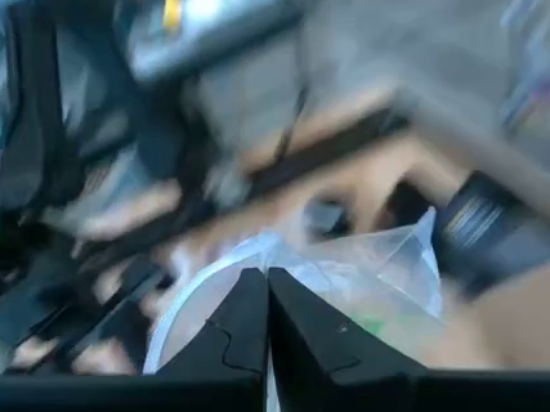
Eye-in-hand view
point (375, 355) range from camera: 6.5 centimetres
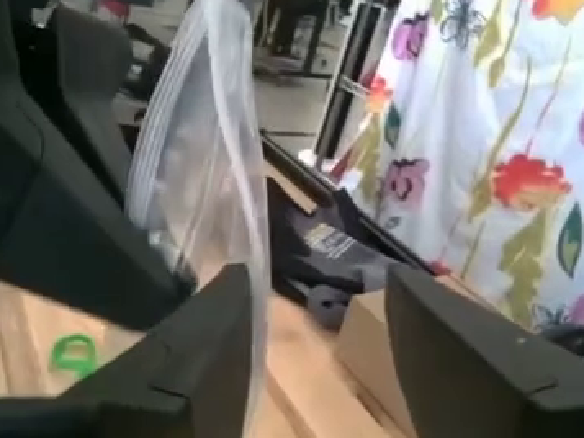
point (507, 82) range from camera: 123.8 centimetres
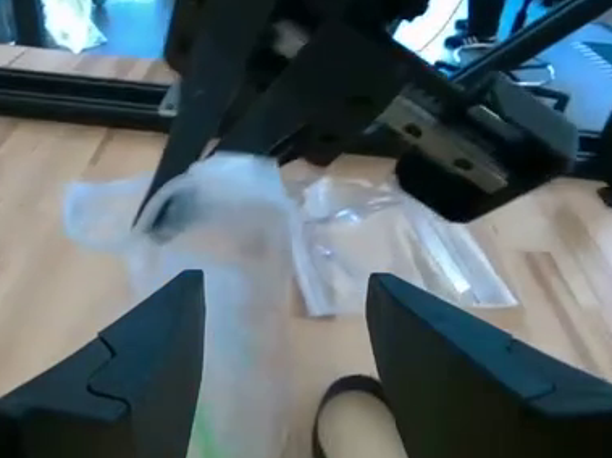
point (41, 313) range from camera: 32.2 centimetres
